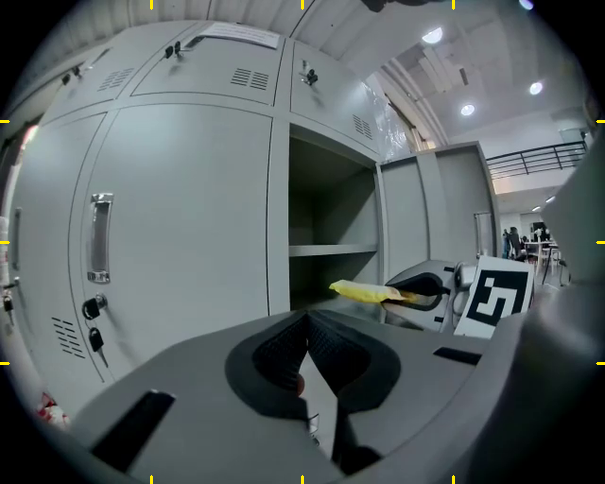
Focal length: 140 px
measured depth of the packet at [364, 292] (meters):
0.212
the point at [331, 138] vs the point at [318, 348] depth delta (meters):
0.155
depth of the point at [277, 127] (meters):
0.190
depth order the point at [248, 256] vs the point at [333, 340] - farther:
point at [248, 256]
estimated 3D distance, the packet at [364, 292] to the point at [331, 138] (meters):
0.290
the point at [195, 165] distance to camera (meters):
0.138
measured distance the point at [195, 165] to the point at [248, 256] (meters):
0.133
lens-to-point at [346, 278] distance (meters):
0.485
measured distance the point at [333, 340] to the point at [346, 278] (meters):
0.438
